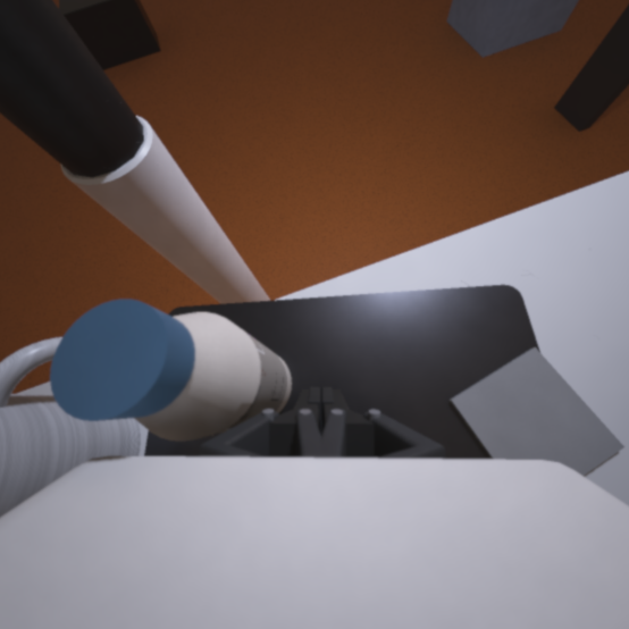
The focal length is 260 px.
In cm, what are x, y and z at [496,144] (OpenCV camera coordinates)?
(87.9, -81.8, 122.9)

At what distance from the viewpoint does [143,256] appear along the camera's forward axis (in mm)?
1222

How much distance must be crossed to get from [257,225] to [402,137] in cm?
86.5

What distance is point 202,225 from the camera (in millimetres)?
332

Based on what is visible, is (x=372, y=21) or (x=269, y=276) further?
(x=372, y=21)

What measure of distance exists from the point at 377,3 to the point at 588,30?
123.8cm

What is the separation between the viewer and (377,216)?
3.824ft

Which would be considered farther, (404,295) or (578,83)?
(578,83)

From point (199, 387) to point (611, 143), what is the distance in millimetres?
1947

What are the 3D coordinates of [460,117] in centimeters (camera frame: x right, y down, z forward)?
(74.8, -100.9, 130.6)

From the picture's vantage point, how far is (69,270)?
1.236m

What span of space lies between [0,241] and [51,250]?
325mm

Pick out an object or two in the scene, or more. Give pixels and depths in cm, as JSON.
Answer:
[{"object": "mug", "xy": [47, 433], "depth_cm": 12.2}, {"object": "tile", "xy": [535, 417], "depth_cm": 15.1}, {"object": "bottle", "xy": [162, 367], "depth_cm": 6.2}]

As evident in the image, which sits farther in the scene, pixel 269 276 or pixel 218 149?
pixel 218 149

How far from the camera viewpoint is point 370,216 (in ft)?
3.835

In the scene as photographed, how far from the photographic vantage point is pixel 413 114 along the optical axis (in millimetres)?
1345

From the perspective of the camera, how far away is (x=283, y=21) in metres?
1.734

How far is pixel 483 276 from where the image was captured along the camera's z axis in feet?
0.609
